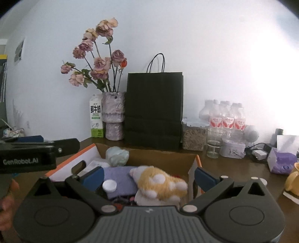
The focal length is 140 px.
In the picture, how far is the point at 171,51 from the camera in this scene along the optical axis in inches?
23.25

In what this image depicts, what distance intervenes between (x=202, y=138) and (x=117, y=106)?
41.0cm

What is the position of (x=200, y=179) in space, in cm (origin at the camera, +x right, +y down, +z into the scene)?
(4.4, 3.9, 11.3)

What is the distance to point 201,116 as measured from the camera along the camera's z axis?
0.635 metres

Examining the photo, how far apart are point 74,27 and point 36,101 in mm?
779

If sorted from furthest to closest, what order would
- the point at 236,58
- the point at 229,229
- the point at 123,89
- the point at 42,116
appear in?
the point at 42,116, the point at 123,89, the point at 236,58, the point at 229,229

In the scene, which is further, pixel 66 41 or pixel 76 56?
pixel 66 41

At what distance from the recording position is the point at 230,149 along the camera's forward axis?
50.8 cm

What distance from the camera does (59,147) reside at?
135 mm

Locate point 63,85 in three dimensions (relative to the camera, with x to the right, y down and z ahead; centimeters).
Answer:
(-64.1, -36.8, 84.1)

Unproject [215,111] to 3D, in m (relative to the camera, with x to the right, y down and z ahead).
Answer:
(0.304, -0.108, 0.588)

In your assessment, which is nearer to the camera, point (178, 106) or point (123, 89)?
point (178, 106)

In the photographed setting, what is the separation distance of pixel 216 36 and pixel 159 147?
24.62 inches

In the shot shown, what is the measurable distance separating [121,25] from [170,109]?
582 mm

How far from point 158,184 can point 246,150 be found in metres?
0.533

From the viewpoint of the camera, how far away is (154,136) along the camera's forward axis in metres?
0.610

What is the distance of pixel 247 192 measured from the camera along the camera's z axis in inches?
2.35

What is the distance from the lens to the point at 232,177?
37.8 centimetres

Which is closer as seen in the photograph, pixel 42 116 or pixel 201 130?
pixel 201 130

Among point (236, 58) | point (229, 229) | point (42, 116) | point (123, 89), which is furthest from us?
point (42, 116)

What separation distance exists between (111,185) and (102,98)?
1.644 feet

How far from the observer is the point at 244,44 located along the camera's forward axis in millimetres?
459

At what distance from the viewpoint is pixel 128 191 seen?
0.923 feet
